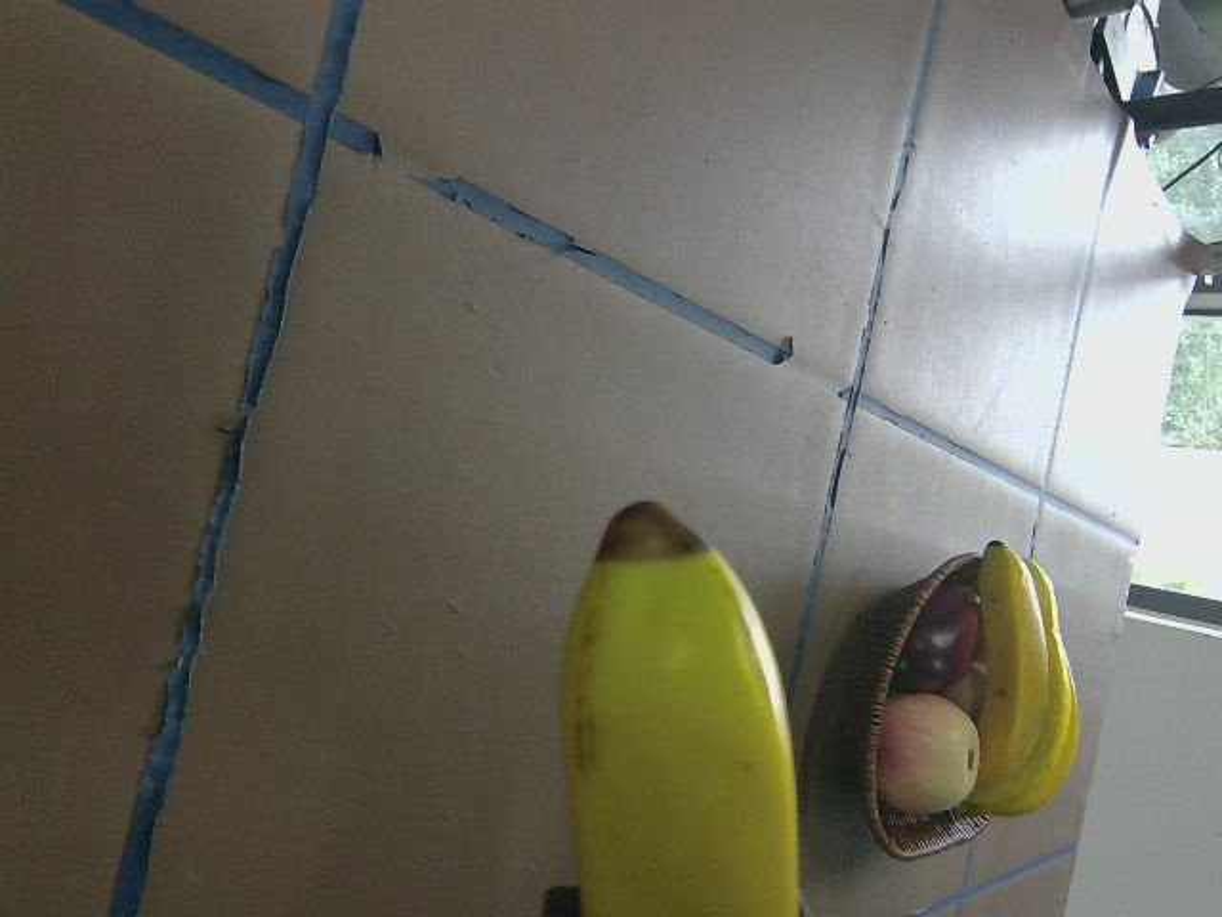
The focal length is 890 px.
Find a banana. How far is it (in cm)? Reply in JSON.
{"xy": [673, 696], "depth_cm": 14.3}
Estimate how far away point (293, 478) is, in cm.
31.8
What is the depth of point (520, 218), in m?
0.376
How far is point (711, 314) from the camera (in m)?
0.475
